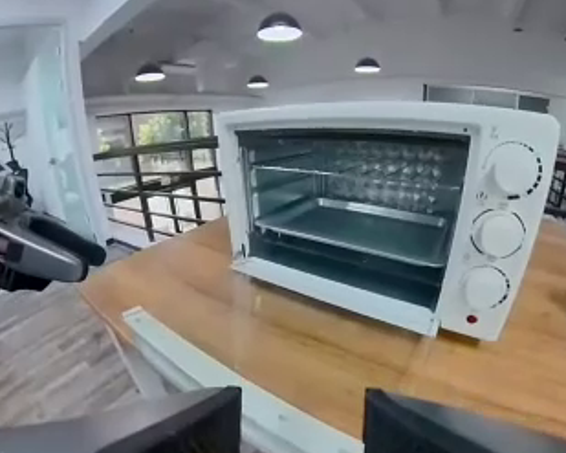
From the camera's point of view, which is nearer: the surface at <288, 400> or the oven at <381, 213>?
Answer: the surface at <288, 400>
From the camera's point of view, which is nearer: the surface at <215, 222> or the surface at <315, 336>?
Answer: the surface at <315, 336>
From the camera's point of view, which is nearer: the surface at <552, 268> or the surface at <519, 323>?
Answer: the surface at <519, 323>
From the camera's point of view, which is nearer: the surface at <149, 327> or the surface at <202, 24>?
Answer: the surface at <149, 327>
Find the real distance, not the image one, between the surface at <202, 24> and the oven at <381, 213>.
Answer: roughly 212.6 inches
Please determine how far apart the surface at <215, 222> and the surface at <149, 327> are.
Answer: roughly 20.1 inches
how far apart the surface at <552, 268> and the surface at <315, 336>
Answer: roughly 21.6 inches
